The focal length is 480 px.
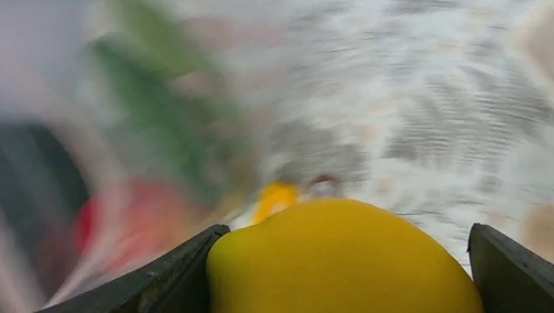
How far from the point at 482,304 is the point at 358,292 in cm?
4.1

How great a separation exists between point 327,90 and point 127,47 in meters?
0.223

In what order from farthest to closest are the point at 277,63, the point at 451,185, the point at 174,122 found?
the point at 277,63 > the point at 451,185 > the point at 174,122

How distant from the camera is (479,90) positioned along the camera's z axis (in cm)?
39.4

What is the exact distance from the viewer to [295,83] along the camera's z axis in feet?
1.755

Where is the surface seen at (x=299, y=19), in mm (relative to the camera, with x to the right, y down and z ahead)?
(27, -154, 544)

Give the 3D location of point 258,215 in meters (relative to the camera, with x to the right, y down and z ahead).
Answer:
(-0.019, 0.065, 0.536)

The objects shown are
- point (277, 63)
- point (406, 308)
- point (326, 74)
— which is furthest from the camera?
point (277, 63)

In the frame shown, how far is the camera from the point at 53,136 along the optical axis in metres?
0.318

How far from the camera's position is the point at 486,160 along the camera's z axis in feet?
1.255

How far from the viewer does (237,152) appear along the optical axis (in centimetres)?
42.6

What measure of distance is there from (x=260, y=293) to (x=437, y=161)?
33.9 centimetres

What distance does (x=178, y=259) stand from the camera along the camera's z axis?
11.2 cm

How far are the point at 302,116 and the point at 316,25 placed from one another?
0.329 feet

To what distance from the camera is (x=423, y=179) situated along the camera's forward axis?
419 mm

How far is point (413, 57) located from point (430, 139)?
81 mm

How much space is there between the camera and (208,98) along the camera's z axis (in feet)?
1.255

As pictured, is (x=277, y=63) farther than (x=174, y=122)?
Yes

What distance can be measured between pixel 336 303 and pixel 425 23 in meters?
0.392

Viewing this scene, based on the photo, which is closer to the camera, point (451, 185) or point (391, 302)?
point (391, 302)

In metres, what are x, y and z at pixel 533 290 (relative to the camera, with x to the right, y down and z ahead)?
(0.051, 0.026, 0.086)

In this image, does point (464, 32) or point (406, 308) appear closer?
point (406, 308)

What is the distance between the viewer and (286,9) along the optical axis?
558mm
